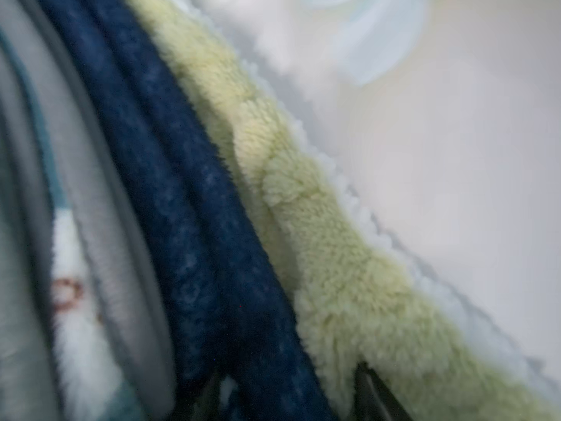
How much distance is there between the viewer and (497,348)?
78 millimetres

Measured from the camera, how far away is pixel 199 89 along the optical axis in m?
0.10

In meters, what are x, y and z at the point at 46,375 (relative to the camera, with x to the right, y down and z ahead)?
(-0.060, 0.039, 0.064)

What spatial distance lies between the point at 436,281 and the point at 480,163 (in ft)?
0.13

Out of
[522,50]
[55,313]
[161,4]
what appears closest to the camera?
[55,313]

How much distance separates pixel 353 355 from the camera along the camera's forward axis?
0.08 m

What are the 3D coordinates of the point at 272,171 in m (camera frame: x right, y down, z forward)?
(-0.003, -0.013, 0.094)

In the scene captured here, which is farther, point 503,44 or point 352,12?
point 352,12

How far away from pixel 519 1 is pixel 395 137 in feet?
0.18

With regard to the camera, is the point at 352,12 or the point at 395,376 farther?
the point at 352,12

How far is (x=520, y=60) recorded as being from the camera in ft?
0.30

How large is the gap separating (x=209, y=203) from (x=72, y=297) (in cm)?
4.5

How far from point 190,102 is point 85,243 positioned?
62mm

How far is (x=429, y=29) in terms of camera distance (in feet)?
0.34

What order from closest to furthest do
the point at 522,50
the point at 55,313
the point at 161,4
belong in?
the point at 55,313, the point at 522,50, the point at 161,4

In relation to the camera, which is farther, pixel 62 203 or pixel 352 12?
pixel 352 12

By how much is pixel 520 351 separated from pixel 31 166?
0.16m

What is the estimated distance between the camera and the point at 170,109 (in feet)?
0.32

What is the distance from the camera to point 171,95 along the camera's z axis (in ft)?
0.33

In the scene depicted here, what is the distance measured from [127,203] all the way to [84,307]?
3.2cm

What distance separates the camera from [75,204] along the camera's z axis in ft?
0.25

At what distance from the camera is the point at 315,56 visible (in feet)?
0.40

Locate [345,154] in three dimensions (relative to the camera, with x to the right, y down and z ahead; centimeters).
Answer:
(2.8, -2.2, 11.1)
